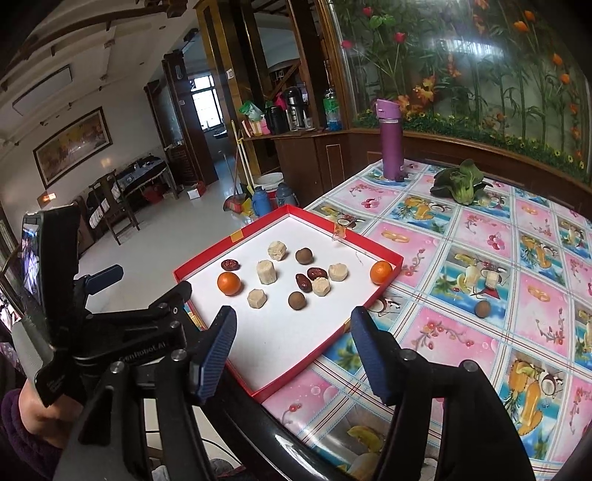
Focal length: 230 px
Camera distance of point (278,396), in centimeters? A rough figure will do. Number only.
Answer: 20
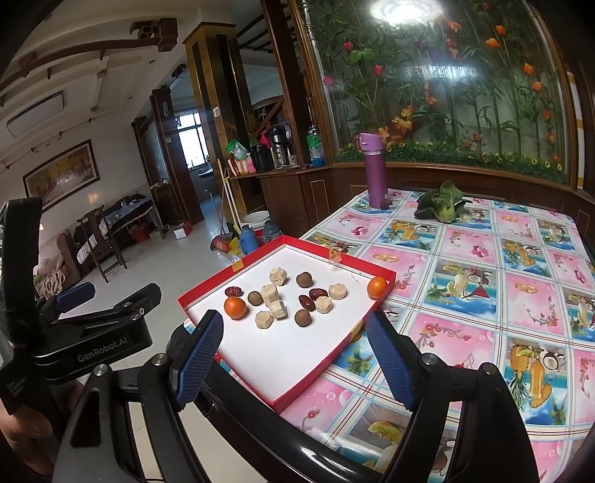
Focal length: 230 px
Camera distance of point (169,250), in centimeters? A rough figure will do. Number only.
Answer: 277
